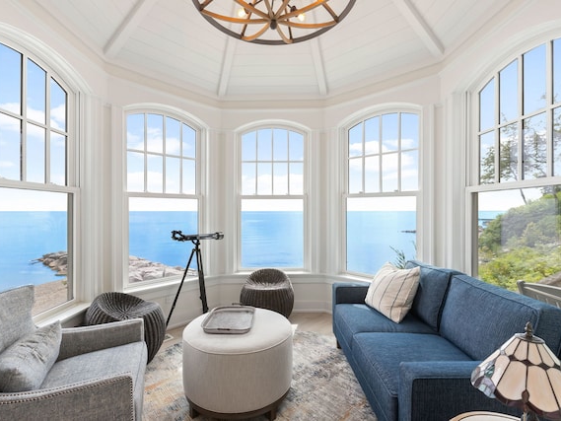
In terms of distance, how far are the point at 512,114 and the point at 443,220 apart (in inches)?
43.0

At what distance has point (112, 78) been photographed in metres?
3.07

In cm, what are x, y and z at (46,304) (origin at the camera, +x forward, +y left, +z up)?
(250, 193, -77)

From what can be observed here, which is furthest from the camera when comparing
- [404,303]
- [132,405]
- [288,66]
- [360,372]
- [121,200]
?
[288,66]

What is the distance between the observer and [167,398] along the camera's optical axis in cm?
215

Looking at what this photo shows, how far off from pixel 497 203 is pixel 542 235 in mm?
495

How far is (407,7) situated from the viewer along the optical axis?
2921mm

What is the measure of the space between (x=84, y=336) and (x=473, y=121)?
3.56 m

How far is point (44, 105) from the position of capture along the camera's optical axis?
249 cm

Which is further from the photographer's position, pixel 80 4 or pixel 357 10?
pixel 357 10

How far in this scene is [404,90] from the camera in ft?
11.2

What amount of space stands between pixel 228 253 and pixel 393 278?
2.12 m

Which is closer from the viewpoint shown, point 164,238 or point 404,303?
point 404,303

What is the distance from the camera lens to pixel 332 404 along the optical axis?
2104mm

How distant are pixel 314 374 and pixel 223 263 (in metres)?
1.91

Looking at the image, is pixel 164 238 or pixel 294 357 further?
pixel 164 238

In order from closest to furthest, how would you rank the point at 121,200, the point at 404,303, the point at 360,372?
the point at 360,372
the point at 404,303
the point at 121,200

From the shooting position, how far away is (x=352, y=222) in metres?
3.99

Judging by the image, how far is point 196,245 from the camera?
3.36 metres

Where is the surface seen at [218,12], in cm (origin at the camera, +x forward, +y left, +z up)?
(313, 63, 201)

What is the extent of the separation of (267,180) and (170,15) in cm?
209

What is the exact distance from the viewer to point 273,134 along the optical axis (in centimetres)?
413

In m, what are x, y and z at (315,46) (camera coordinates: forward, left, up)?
(3.59, -0.40, 1.89)
